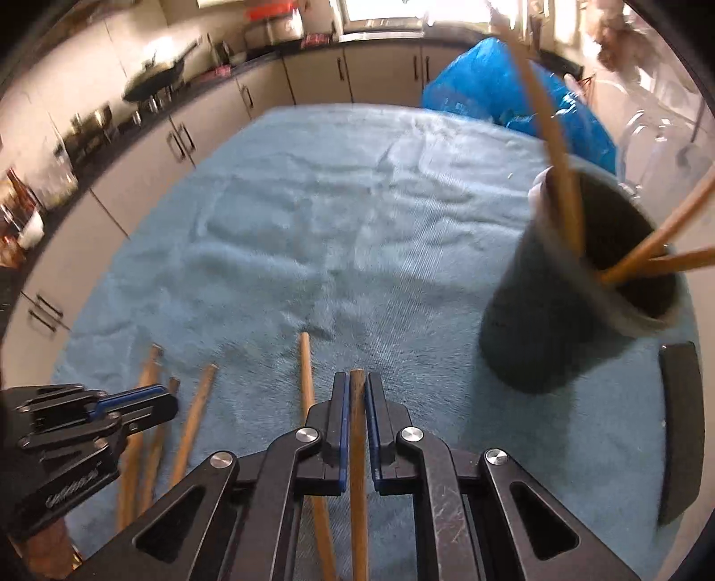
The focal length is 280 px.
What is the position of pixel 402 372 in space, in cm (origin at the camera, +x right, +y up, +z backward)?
(2.8, -3.5, -15.0)

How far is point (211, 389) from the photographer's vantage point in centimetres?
15.8

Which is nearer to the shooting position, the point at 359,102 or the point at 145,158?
the point at 145,158

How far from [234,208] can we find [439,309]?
0.220 meters

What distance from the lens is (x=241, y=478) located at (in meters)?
0.062

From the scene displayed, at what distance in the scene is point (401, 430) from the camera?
8.1 centimetres

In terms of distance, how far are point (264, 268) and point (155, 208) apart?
25.0 cm

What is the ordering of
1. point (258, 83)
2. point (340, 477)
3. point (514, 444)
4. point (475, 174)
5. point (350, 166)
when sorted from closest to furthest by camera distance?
point (340, 477) → point (514, 444) → point (475, 174) → point (350, 166) → point (258, 83)

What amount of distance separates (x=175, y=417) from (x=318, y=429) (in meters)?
0.135

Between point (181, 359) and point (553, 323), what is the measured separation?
0.221 m

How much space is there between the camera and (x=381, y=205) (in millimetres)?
219

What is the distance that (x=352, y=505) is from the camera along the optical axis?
0.359ft

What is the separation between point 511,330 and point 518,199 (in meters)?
0.169

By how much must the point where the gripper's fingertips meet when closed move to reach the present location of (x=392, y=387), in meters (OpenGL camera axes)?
(0.021, -0.007, -0.018)

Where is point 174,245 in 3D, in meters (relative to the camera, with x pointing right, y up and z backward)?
(-0.185, 0.066, -0.237)

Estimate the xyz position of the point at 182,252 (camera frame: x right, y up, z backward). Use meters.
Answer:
(-0.166, 0.056, -0.229)

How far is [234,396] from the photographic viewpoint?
0.506ft

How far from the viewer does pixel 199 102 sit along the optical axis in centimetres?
72.9

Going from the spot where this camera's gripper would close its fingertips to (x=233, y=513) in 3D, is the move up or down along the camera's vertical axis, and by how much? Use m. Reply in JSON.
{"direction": "down", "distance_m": 0.018}

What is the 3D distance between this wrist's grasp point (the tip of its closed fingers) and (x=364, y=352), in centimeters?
3.2

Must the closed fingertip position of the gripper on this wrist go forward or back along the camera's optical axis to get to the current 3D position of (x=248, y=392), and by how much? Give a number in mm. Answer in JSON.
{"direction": "forward", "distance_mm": 26}

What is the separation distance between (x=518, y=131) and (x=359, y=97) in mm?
1142

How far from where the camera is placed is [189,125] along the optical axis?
74.7 centimetres

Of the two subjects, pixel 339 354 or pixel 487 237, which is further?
pixel 487 237

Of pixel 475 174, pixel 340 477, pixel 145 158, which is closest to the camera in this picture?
pixel 340 477

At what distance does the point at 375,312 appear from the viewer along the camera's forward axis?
6.72 inches

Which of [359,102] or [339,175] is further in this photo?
[359,102]
